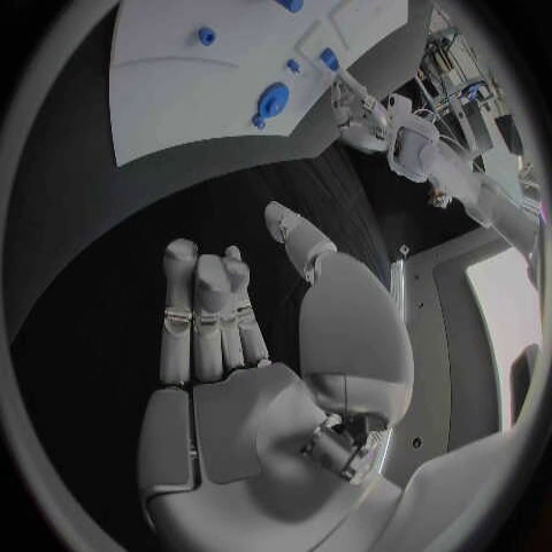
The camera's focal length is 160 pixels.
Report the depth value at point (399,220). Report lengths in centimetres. 258.7 centimeters
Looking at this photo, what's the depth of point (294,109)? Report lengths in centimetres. 26.7 centimeters
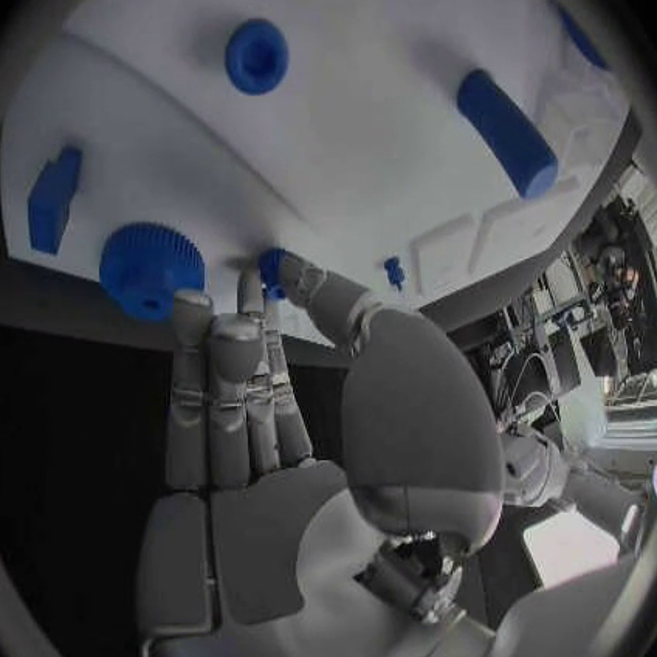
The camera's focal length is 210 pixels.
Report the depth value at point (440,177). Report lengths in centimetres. 9.7 centimeters
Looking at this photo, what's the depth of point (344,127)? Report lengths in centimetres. 6.3 centimeters
